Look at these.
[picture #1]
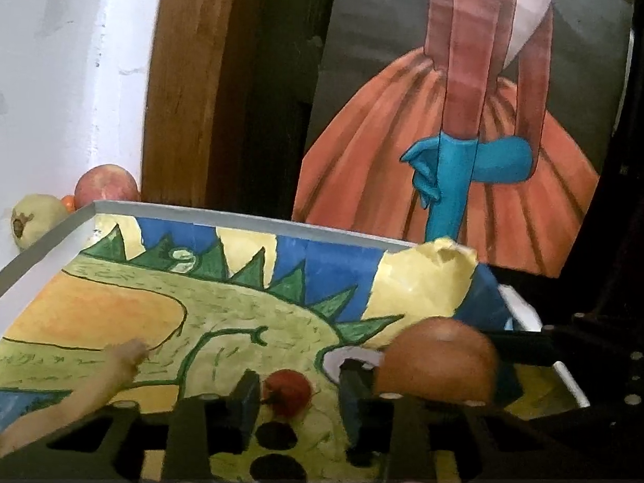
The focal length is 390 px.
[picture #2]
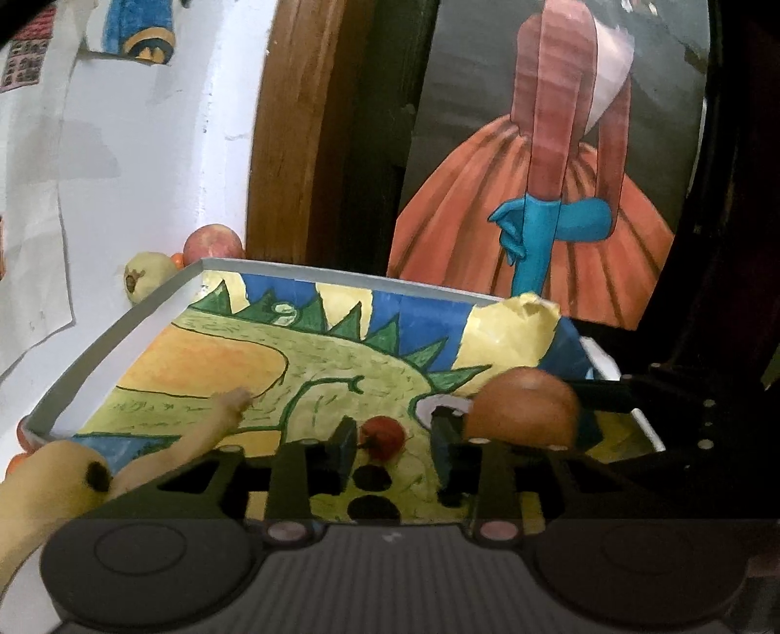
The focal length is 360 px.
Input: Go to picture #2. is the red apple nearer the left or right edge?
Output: left
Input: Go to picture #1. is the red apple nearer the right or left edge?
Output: left
